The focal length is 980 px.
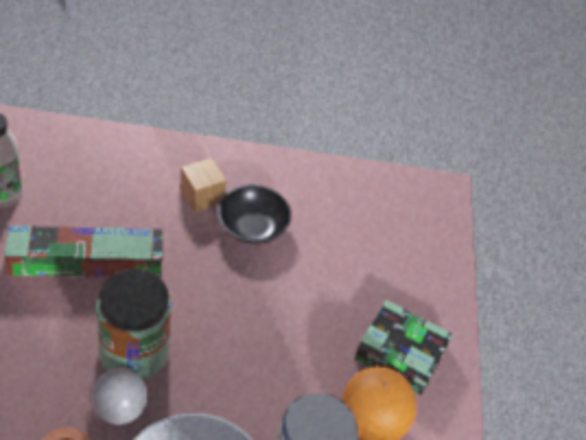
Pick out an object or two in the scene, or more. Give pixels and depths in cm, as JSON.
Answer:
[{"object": "ball", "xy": [119, 395], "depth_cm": 100.7}, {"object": "box", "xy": [81, 250], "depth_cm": 113.7}, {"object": "block", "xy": [202, 184], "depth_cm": 121.5}]

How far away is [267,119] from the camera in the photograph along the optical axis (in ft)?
7.484

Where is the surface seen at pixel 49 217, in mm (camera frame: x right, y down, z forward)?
(-301, -3, 1209)

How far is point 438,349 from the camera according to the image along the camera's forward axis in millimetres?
1119

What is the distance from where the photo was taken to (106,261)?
1.139m

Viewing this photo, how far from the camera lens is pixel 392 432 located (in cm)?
102.2

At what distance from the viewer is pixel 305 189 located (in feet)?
4.231

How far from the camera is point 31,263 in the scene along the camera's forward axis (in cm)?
113.4

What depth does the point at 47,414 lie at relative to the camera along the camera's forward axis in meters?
1.042

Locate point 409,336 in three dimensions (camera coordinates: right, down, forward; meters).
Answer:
(0.132, 0.130, 1.126)

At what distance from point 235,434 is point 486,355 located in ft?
3.292

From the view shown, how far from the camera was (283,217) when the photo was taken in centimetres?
123.5
